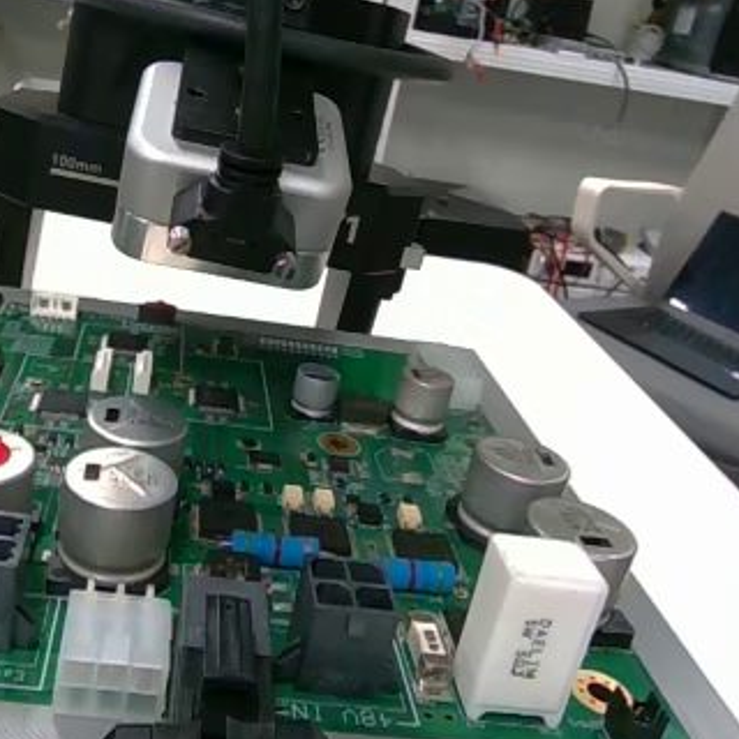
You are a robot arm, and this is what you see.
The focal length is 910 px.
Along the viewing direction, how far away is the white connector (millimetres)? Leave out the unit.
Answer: 117
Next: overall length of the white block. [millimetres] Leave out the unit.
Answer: 26
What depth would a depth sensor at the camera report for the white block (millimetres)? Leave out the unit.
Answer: 124
